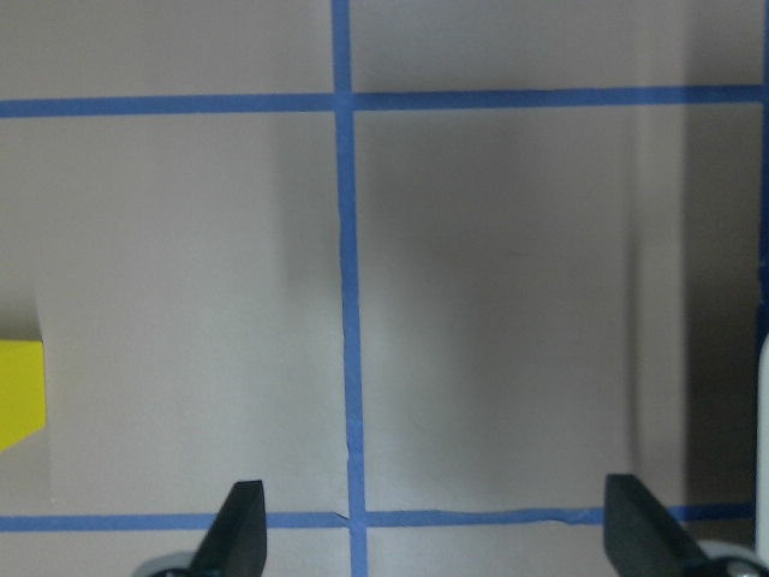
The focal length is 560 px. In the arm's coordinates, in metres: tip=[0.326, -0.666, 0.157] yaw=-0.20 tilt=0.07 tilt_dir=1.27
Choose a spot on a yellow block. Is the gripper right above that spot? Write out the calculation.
Yellow block: at (22, 373)
Where the gripper would land: (409, 374)
Offset right in the image ≈ -0.217 m
Offset up in the image ≈ 0.009 m
Image right, in the arm's axes = (cos(yaw), sin(yaw)) = (cos(-0.20), sin(-0.20)) = (0.980, -0.199)
Image up, in the arm's axes = (-sin(yaw), cos(yaw)) = (0.199, 0.980)
Move = offset right * image right + offset up * image up = -0.217 * (0.980, -0.199) + 0.009 * (0.199, 0.980) = (-0.211, 0.052) m
New position = tip + move = (0.326, -0.666) + (-0.211, 0.052) = (0.115, -0.614) m
Distance to move = sqrt((-0.211)^2 + 0.052^2) = 0.217 m
Lined up (within 0.02 m)? 0.217 >= 0.02, so no
